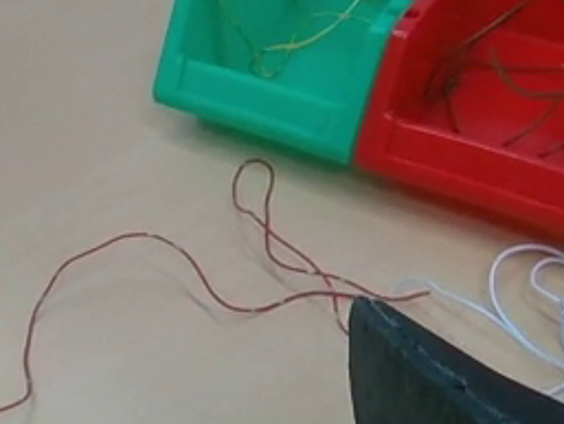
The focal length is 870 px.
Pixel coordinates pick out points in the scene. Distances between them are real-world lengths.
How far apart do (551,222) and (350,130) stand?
0.10 meters

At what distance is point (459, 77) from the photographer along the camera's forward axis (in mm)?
515

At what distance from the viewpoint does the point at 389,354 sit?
0.13m

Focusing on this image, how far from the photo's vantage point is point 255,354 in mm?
390

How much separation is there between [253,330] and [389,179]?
119 mm

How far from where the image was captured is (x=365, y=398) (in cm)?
14.1

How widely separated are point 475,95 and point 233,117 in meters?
0.14

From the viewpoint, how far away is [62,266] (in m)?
0.43

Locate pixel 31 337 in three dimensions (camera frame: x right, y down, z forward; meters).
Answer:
(-0.118, 0.059, 0.399)

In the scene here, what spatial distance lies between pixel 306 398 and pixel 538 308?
0.371 feet

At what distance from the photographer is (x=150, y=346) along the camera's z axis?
1.294 feet

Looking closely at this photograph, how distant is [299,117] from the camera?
17.51 inches

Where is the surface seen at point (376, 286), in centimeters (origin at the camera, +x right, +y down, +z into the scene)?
(4.3, 3.5, 41.6)

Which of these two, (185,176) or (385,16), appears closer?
(385,16)

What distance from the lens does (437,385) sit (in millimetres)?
108

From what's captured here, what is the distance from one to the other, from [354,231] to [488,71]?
0.15m

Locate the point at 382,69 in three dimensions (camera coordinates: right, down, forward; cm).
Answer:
(4.7, -6.8, 42.5)

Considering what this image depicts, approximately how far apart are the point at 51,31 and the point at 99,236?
20.3cm

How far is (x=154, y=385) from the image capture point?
0.38m
